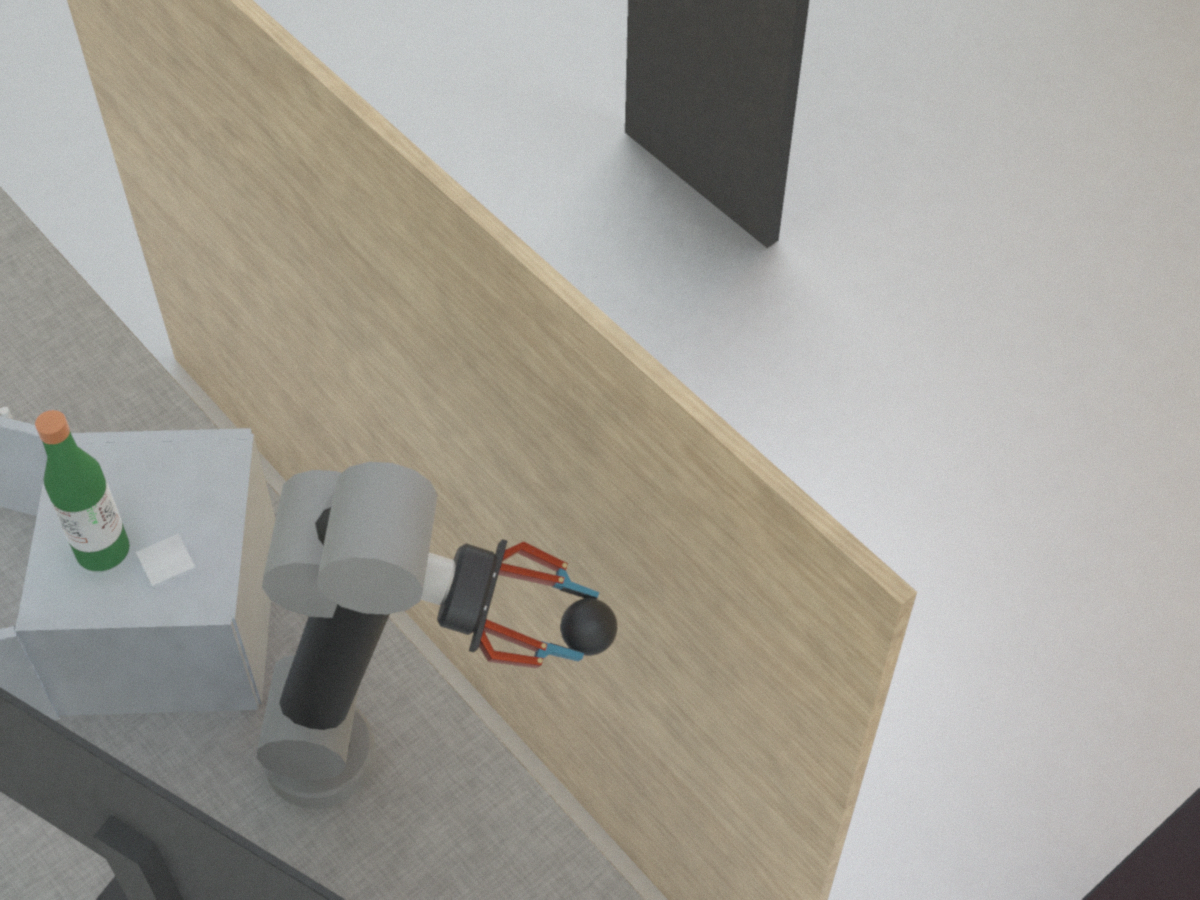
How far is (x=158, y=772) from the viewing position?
77.43 inches

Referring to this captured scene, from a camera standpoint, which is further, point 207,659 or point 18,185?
point 18,185

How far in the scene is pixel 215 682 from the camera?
6.429 ft

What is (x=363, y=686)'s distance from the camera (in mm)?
2034

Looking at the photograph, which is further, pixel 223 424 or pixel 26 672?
pixel 223 424

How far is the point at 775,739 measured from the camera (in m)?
1.88

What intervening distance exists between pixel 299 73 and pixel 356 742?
0.75 meters

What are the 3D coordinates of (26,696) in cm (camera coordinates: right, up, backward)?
(-64.4, -27.7, -194.6)

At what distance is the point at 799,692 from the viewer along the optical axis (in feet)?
5.79

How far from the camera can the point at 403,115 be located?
11.433 feet

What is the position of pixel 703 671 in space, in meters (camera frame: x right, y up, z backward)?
(0.116, -0.248, -1.936)

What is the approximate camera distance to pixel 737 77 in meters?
3.05

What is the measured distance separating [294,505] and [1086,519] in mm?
1694

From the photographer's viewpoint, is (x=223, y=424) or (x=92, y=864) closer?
(x=92, y=864)

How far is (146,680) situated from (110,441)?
280mm

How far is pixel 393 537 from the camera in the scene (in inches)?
60.97

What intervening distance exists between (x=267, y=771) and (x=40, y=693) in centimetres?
27.3
